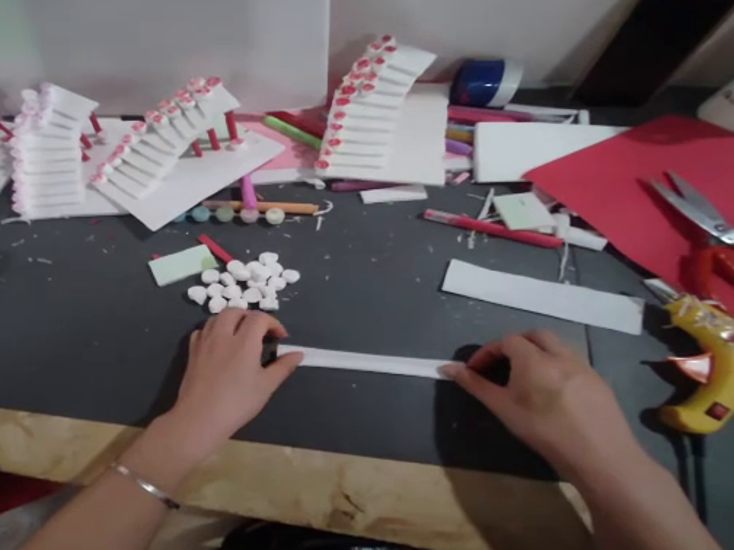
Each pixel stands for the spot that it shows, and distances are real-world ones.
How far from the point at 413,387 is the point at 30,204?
0.46m

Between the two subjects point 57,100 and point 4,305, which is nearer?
point 4,305

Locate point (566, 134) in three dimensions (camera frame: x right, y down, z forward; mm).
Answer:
(194, -195, 567)

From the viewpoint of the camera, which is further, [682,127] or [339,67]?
[682,127]

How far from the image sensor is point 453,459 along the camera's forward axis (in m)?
0.39

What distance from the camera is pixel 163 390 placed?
0.37m

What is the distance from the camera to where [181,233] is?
0.45 meters

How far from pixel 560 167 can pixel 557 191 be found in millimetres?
38

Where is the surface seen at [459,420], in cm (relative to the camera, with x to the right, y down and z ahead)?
(6.6, 15.2, 40.1)

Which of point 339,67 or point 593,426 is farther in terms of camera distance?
point 339,67

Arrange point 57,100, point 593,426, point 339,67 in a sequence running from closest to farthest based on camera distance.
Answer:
point 593,426
point 57,100
point 339,67

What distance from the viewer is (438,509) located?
1.214 ft

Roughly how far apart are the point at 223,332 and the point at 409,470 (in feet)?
0.66

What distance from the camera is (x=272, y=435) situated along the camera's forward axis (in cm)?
37.0

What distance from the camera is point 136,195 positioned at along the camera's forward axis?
17.18 inches

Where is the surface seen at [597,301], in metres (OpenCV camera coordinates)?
(0.187, 0.030, 0.481)

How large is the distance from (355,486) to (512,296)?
0.25m

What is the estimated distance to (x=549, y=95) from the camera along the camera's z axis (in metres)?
0.61

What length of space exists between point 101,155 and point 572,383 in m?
0.53

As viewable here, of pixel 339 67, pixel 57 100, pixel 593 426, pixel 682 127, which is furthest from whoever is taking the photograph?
pixel 682 127

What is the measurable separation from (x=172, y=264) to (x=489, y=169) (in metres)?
0.35

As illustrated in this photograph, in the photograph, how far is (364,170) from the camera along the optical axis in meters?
0.49

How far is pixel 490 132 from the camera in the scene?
55.0 cm
